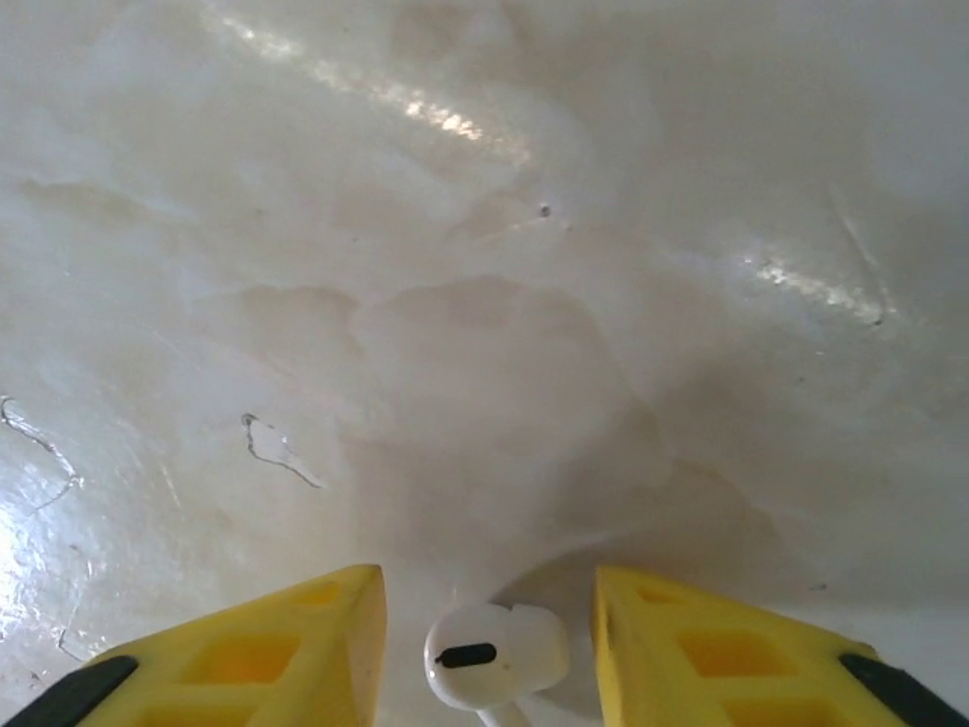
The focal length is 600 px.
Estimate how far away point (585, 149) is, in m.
0.074
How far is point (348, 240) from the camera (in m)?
0.085
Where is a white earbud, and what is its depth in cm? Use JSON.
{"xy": [489, 655], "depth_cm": 9.5}
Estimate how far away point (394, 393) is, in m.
0.091
